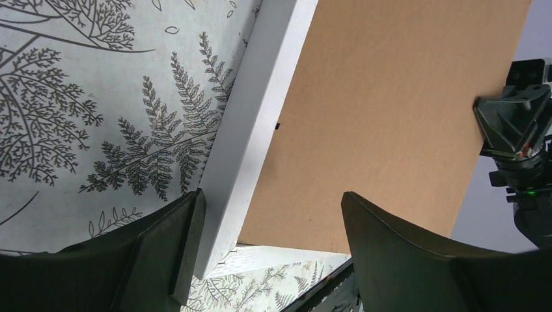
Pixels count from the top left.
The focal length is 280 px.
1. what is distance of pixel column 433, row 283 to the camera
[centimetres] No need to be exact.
6cm
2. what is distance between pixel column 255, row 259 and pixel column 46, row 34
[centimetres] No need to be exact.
15cm
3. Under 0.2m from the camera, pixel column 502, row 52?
no
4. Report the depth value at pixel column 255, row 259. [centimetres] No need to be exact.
18cm
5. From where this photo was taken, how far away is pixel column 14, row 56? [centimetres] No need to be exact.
9cm
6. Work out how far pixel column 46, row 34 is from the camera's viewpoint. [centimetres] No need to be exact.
9cm
